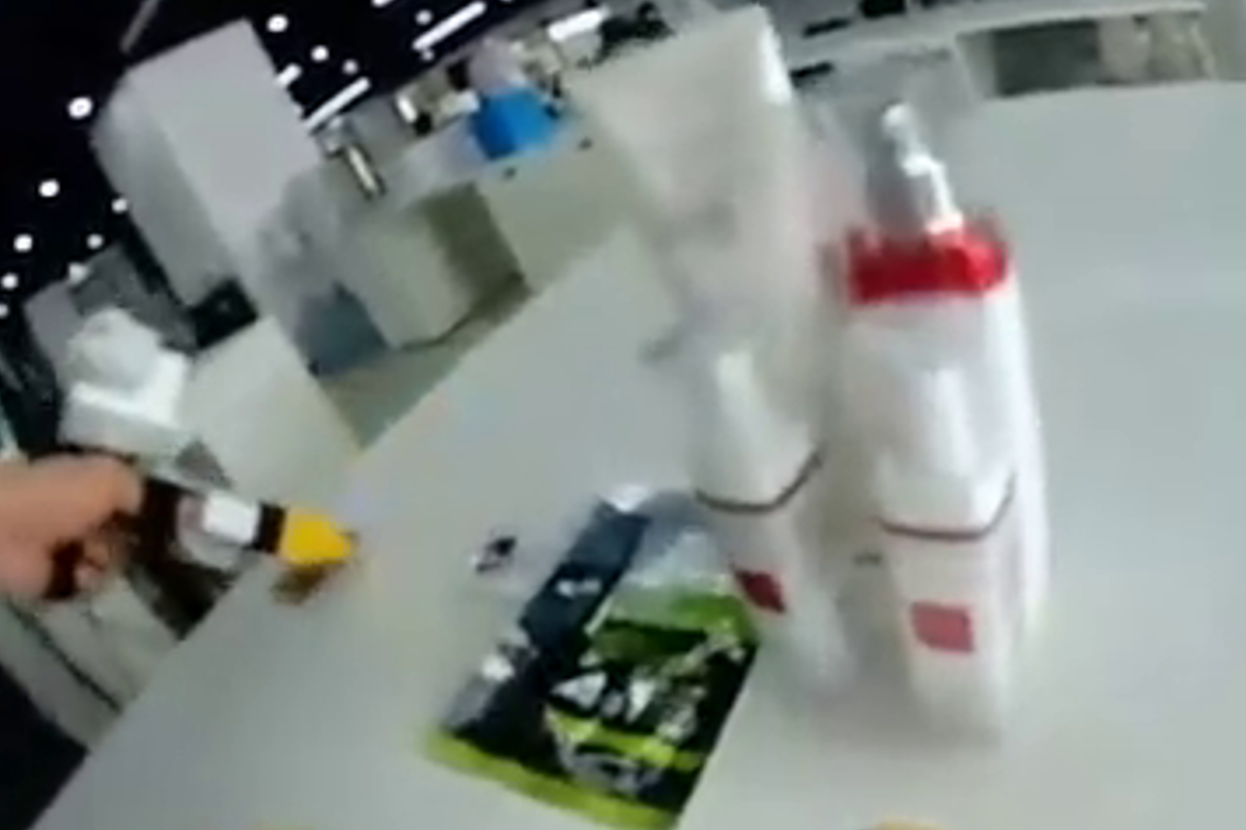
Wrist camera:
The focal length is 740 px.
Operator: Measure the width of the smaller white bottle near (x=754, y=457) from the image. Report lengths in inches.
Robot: 1.2 inches
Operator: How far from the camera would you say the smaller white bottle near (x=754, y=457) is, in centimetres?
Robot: 16.8 centimetres
